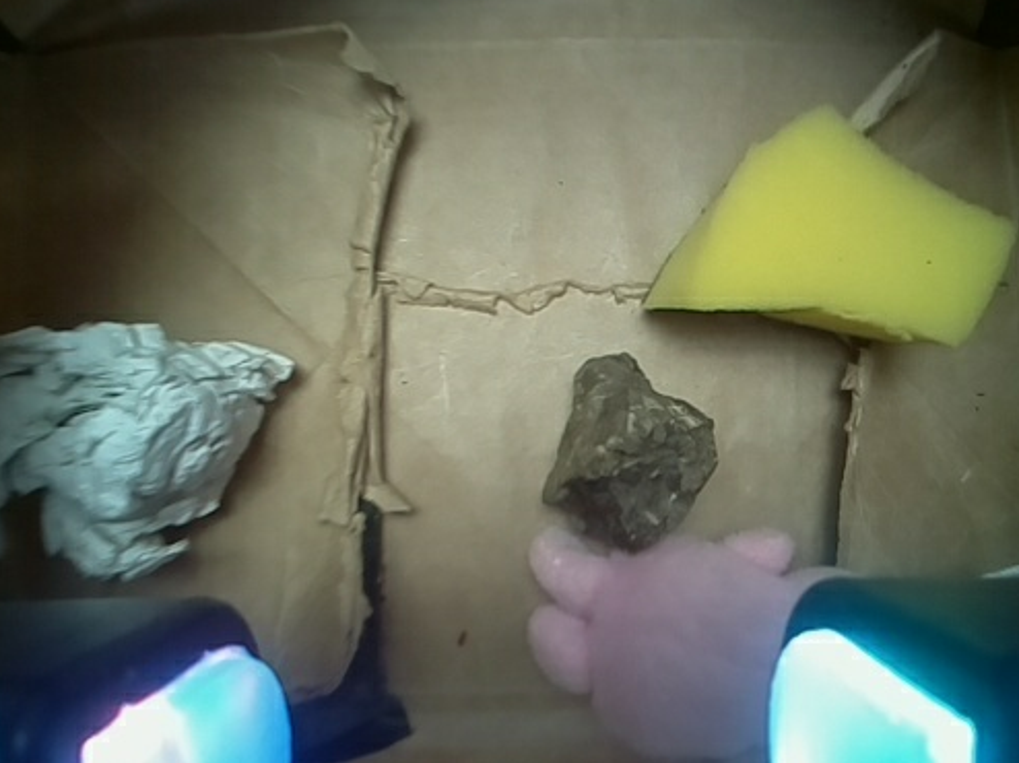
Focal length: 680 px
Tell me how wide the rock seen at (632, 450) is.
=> 1.2 inches.
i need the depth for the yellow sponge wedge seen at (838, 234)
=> 4.8 inches.
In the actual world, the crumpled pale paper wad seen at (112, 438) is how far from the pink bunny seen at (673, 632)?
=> 4.1 inches.
